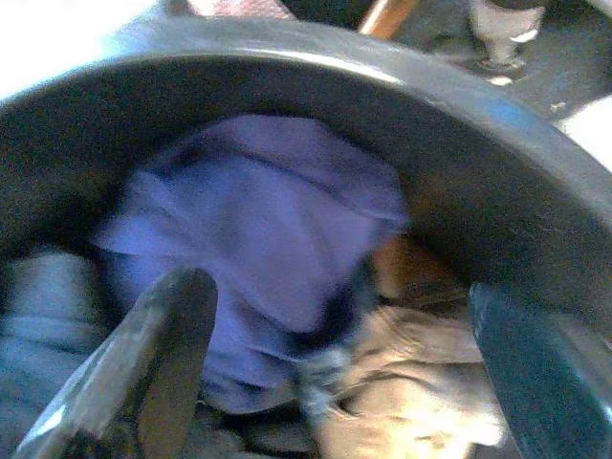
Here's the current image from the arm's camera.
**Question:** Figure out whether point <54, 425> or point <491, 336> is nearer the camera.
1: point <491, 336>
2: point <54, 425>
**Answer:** 2: point <54, 425>

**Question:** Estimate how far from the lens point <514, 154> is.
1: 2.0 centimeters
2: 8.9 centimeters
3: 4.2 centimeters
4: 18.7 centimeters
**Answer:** 2: 8.9 centimeters

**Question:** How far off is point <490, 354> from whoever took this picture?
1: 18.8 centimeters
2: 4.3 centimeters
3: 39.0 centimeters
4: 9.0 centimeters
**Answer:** 4: 9.0 centimeters

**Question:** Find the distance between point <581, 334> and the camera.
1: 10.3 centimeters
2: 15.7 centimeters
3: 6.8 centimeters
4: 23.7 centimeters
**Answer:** 3: 6.8 centimeters

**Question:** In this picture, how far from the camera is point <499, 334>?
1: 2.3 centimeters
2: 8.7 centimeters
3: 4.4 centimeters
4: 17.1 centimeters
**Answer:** 2: 8.7 centimeters

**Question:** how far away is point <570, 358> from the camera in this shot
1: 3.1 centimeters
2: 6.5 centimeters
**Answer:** 2: 6.5 centimeters

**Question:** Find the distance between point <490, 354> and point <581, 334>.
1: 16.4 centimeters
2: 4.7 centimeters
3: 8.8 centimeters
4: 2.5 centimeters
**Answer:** 4: 2.5 centimeters

